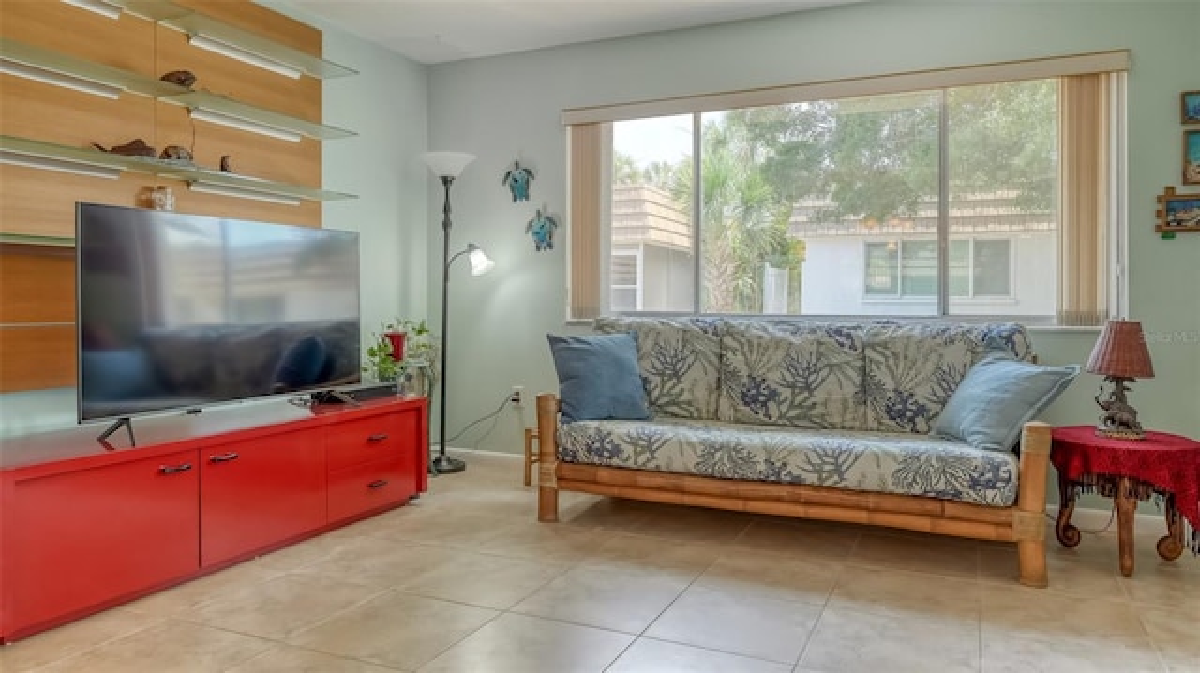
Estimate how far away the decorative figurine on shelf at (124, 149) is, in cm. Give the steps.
Opposite edges: (91, 145), (155, 148)
Real span ~ 25.4 cm
Span in the image = sqrt((155 - 91)**2 + (148 - 145)**2) = 64 px
Focal length ~ 760 px
Depth = focal length * real span / span in the image = 760 * 25.4 / 64 = 301.6 cm
